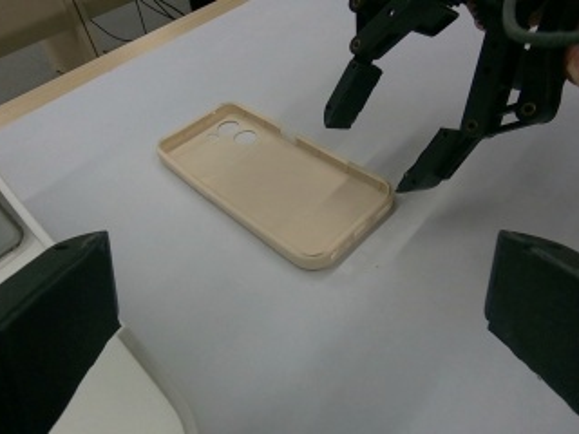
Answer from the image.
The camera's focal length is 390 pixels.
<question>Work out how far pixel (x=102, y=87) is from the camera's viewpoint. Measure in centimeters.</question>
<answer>38.4 cm</answer>
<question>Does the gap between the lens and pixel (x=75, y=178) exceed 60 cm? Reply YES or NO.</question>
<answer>NO</answer>
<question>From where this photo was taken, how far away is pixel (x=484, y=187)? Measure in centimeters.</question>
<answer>25.1 cm</answer>
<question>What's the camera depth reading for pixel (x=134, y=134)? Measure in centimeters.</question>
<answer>32.1 cm</answer>
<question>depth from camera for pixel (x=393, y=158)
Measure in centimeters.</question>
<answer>27.5 cm</answer>
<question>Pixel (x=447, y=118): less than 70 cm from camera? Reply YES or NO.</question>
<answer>YES</answer>
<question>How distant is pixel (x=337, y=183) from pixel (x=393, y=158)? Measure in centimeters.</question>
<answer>4.7 cm</answer>
